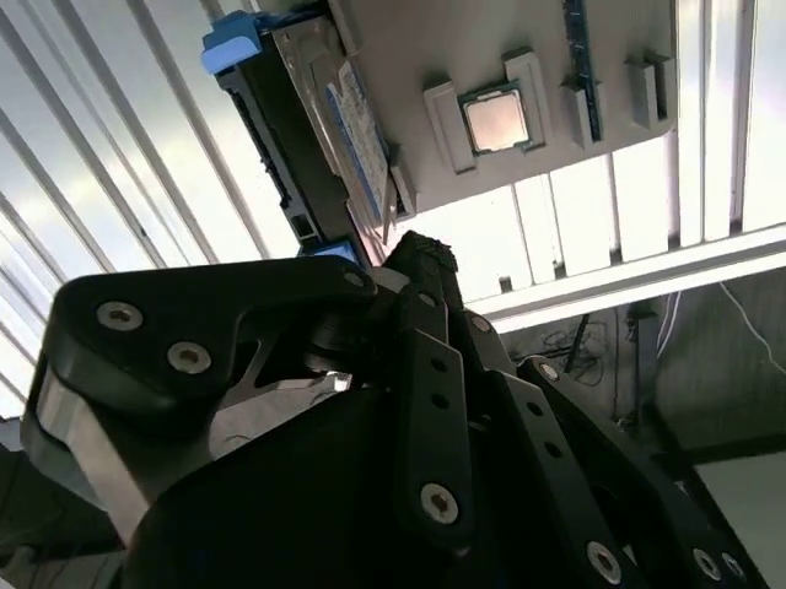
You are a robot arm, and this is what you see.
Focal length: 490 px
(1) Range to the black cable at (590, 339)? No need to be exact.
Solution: 140 cm
